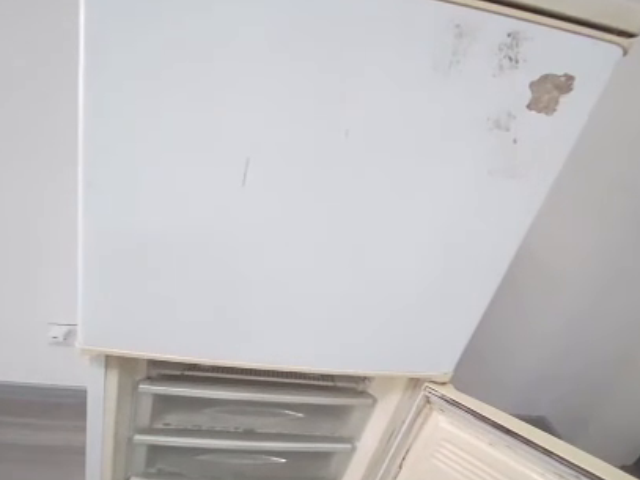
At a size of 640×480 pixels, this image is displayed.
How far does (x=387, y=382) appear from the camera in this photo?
79.4 centimetres

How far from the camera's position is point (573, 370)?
4.658 ft

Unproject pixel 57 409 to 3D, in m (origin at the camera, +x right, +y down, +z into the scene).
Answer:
(-0.709, 0.606, 1.263)

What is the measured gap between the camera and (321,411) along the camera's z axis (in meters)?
0.813

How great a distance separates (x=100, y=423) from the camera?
2.411 ft

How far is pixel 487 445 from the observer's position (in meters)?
0.605

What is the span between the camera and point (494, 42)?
19.03 inches

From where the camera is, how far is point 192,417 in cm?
79.2

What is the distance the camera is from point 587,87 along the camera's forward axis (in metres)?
0.516

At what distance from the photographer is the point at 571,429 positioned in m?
1.522
